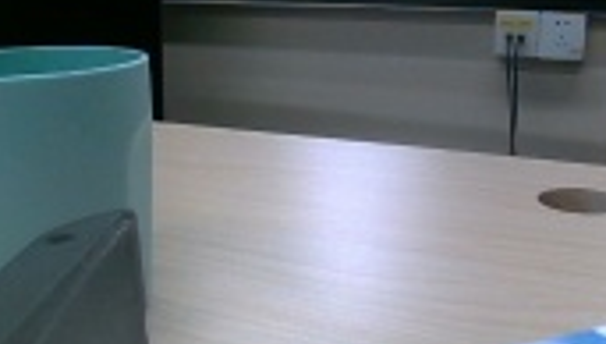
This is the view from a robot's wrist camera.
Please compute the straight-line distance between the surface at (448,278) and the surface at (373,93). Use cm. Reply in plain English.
The straight-line distance between the surface at (448,278) and the surface at (373,93) is 127.2 centimetres.
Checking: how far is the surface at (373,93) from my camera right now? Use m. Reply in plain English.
The camera is separated from the surface at (373,93) by 1.588 metres.
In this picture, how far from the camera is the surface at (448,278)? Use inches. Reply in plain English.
The range from the camera to the surface at (448,278) is 13.2 inches.
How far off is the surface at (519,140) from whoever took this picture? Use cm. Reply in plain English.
From the viewpoint of this photo, the surface at (519,140) is 148.5 centimetres away.
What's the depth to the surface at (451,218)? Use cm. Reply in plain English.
The surface at (451,218) is at a depth of 41.0 centimetres.
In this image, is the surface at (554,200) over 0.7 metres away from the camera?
Nope
